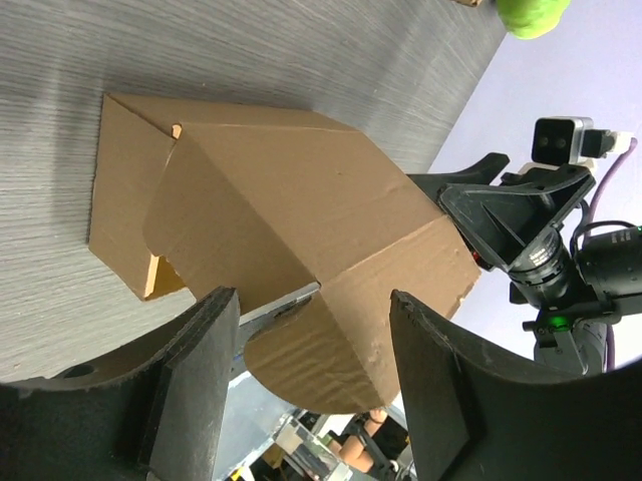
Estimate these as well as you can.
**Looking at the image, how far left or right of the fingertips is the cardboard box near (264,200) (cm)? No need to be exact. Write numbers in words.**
left two centimetres

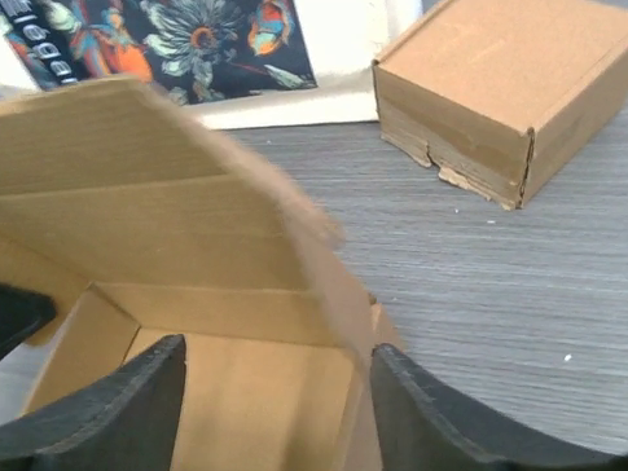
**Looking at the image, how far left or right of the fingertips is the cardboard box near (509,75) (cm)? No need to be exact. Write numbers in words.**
right twelve centimetres

